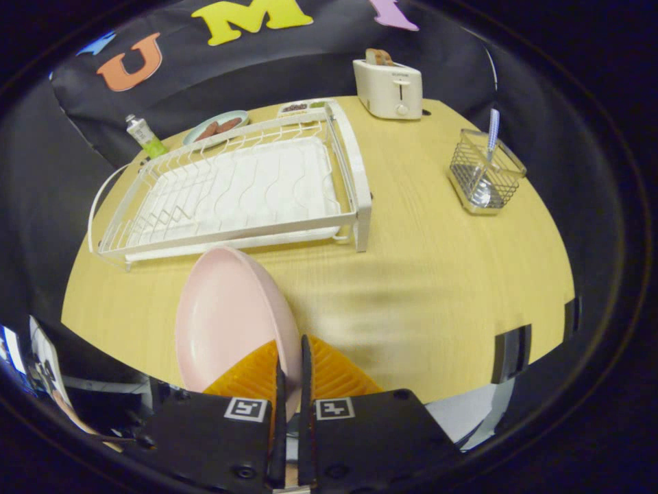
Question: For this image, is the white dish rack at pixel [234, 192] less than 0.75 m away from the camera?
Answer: yes

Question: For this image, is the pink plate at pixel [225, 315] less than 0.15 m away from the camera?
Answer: no

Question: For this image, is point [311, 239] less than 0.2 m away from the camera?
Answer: no

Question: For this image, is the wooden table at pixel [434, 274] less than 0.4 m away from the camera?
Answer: yes

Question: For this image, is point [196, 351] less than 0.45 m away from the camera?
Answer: yes

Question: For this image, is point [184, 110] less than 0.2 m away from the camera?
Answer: no

